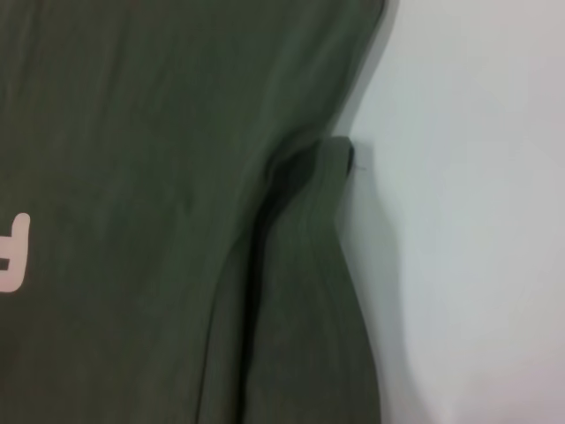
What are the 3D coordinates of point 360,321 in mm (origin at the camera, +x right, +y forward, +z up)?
(34, 246, -49)

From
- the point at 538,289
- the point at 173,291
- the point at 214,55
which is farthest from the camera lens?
the point at 214,55

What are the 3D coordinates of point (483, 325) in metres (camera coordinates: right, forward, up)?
(0.087, 0.240, -0.049)

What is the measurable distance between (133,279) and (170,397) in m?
0.068

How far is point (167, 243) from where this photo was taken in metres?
0.294

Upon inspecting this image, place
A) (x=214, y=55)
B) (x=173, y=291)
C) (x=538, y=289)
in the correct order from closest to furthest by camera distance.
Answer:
(x=538, y=289)
(x=173, y=291)
(x=214, y=55)

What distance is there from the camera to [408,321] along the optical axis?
0.249 meters

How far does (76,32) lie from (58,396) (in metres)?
0.245

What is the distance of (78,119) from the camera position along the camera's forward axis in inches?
13.72

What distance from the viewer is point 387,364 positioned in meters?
0.245

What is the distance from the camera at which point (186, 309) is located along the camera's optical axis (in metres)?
0.273

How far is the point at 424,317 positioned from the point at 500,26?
0.534ft

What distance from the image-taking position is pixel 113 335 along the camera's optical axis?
28.4 cm

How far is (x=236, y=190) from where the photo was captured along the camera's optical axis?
10.96 inches

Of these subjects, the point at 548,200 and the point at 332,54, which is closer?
the point at 548,200

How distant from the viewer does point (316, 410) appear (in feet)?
0.776

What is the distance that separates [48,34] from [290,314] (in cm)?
28.0

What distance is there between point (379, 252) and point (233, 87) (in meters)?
0.135

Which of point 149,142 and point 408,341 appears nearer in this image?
point 408,341

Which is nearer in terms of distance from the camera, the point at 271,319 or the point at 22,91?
the point at 271,319

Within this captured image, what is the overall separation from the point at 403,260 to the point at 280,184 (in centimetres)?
7.5

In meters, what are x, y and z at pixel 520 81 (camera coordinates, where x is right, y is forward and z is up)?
(0.119, 0.276, 0.068)

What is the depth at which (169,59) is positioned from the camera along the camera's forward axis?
345mm
